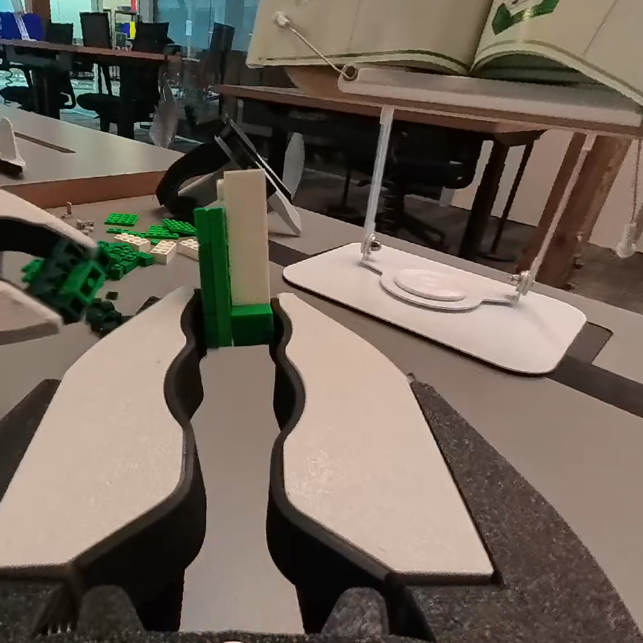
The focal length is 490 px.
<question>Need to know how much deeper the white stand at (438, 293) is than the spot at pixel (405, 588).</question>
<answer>approximately 14.7in</answer>
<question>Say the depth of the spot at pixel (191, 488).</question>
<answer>approximately 2.8in</answer>
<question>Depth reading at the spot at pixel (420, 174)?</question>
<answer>approximately 98.0in</answer>
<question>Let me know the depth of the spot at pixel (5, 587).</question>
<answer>approximately 2.1in</answer>
